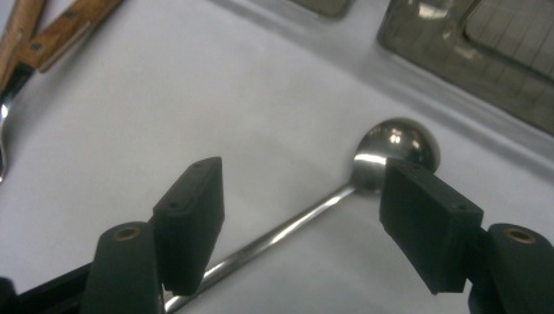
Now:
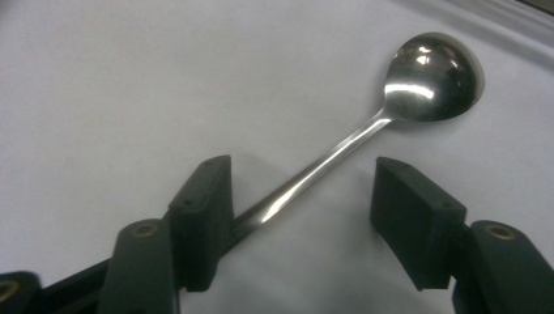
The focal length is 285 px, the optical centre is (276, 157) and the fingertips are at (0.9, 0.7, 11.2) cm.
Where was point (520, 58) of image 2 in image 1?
[473, 142]
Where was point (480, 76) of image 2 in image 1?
[437, 155]
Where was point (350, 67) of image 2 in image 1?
[331, 140]
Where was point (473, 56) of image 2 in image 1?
[433, 139]
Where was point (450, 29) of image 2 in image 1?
[416, 114]
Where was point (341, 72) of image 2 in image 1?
[323, 143]
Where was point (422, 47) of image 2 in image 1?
[391, 128]
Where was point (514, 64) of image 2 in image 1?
[467, 147]
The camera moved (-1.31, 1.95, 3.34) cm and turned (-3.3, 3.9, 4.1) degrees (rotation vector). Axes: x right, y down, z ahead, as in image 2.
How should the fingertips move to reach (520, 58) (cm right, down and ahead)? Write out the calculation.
Match in image 1: (473, 142)
Lens distortion: small
Corrected for the turn = (473, 142) rotated by (3.3, -3.9, -4.1) degrees = (445, 114)
Parallax in x = 445 - 520 = -75 px
Pixels from centre = 445 - 276 = 169 px
Depth = (focal length · move right - pixels from centre · move ahead) / parallax = (285 · (-1.31) - 169 · 3.34) / (-75) = (-373.35 - 564.46) / (-75) = -937.81 / (-75) = 12.5 cm
Right of the camera = (x - centre x) · depth / focal length = (520 - 276) · 12.5 / 285 = 10.7 cm
Down from the camera = (y - centre y) · depth / focal length = (58 - 157) · 12.5 / 285 = -4.3 cm
Offset = (right, down, depth) - fingertips = (10.7, -4.3, 12.5) - (0.9, 0.7, 11.2) = (9.8, -5.0, 1.3) cm
Would the fingertips close on that exact spot? no
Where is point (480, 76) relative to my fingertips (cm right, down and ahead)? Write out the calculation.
Match in image 1: (437, 155)
Lens distortion: small
Corrected for the turn = (437, 155) rotated by (3.3, -3.9, -4.1) degrees = (412, 128)
Parallax in x = 412 - 480 = -68 px
Pixels from centre = 412 - 276 = 136 px
Depth = (focal length · move right - pixels from centre · move ahead) / parallax = (285 · (-1.31) - 136 · 3.34) / (-68) = (-373.35 - 454.24) / (-68) = -827.59 / (-68) = 12.2 cm
Right of the camera = (x - centre x) · depth / focal length = (480 - 276) · 12.2 / 285 = 8.7 cm
Down from the camera = (y - centre y) · depth / focal length = (76 - 157) · 12.2 / 285 = -3.5 cm
Offset = (right, down, depth) - fingertips = (8.7, -3.5, 12.2) - (0.9, 0.7, 11.2) = (7.8, -4.2, 1.0) cm
Would the fingertips close on that exact spot? no
